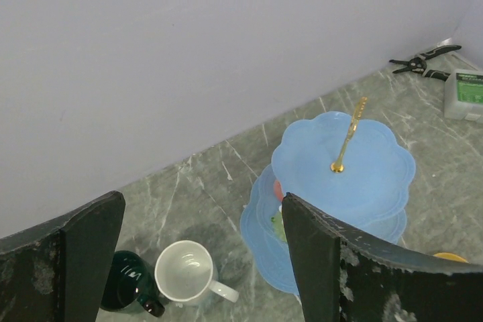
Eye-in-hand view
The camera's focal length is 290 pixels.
### Would a gripper moving from the top tier seen at (361, 194) to the dark green mug seen at (135, 272) need to go leftward in the frame?
yes

### From the camera's perspective, should a hand pushing the top tier seen at (361, 194) sideways away from the gripper start on its right or left side?
left

### From the camera's spot, on which side of the white mug seen at (185, 268) should I tell someone to look for the thin gold handle seen at (337, 167), right or left?
right

### If this were one lens of a stereo pair, which would show the larger disparity between left and right images: the dark green mug seen at (135, 272) or the thin gold handle seen at (337, 167)?
the thin gold handle

### Using a depth slice that isolates whichever of the dark green mug seen at (135, 272) and the top tier seen at (361, 194) is nearer, would the slice contain the top tier seen at (361, 194)?
yes

